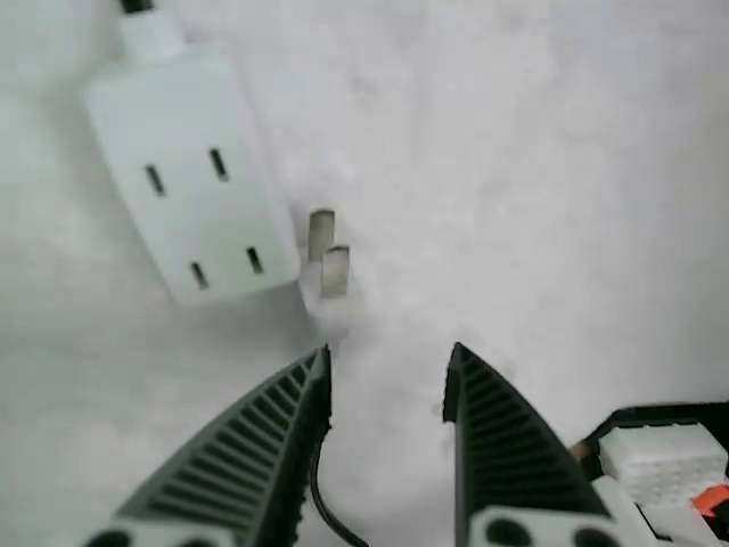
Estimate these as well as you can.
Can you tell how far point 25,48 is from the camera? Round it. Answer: roughly 9 centimetres
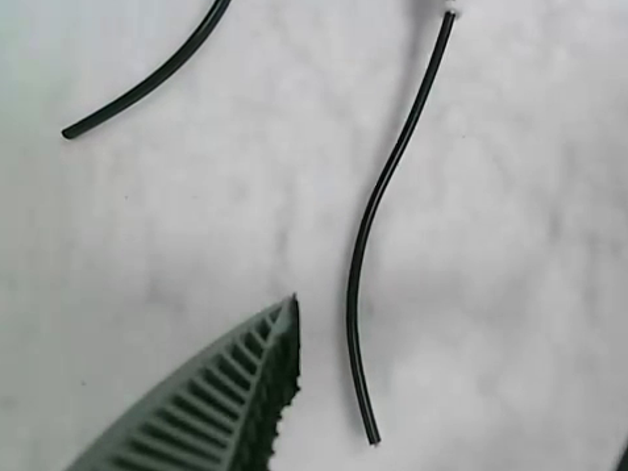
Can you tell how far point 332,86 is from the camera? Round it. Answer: roughly 18 centimetres
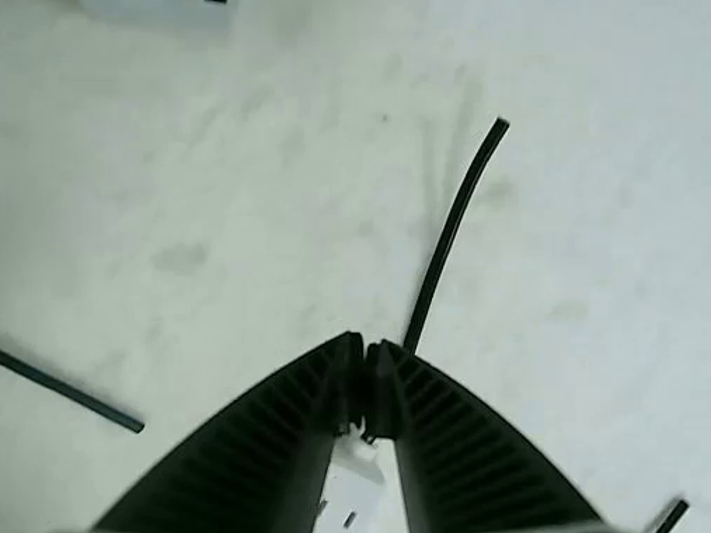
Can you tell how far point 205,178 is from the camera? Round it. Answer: roughly 23 centimetres
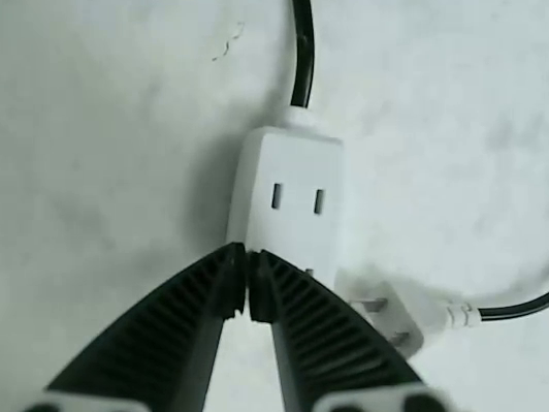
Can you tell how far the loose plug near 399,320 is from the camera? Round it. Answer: roughly 18 centimetres
